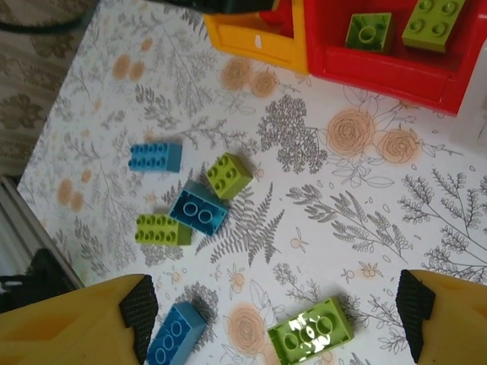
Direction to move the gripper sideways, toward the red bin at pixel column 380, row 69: right.
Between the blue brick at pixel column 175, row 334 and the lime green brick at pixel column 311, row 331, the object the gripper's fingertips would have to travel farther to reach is the blue brick.
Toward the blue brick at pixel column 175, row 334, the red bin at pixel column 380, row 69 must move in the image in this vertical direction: down.
